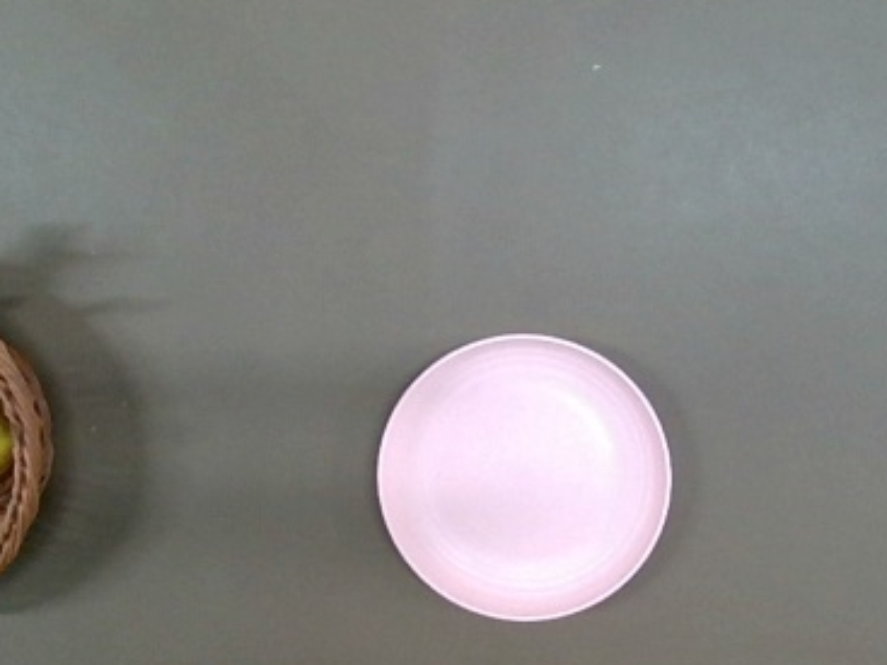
Exceeds 4 inches in width: the pink plate seen at column 523, row 480? True or false? True
Guess how far the pink plate seen at column 523, row 480 is from the lens. Estimated at 25.3 inches.
